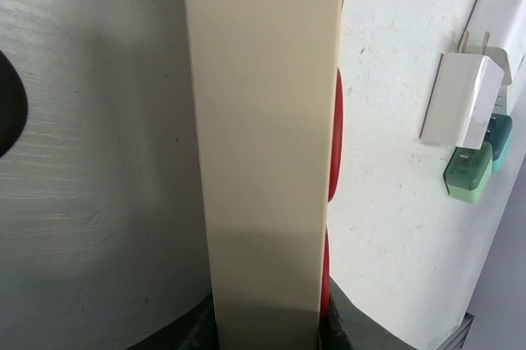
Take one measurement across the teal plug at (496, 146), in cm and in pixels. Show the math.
Actual size ≈ 4.8 cm
Edges: (492, 166), (503, 114)
Size in pixels = √((503 − 492)² + (166 − 114)²) = 53 px
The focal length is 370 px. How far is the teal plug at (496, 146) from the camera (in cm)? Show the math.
Distance = focal length × actual size / size in pixels = 370 × 4.8 / 53 = 33.5 cm
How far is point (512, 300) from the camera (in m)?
0.68
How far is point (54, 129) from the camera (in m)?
0.08
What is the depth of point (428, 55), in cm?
21.1
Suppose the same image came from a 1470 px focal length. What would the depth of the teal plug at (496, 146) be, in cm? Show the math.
Distance = focal length × actual size / size in pixels = 1470 × 4.8 / 53 = 133.1 cm
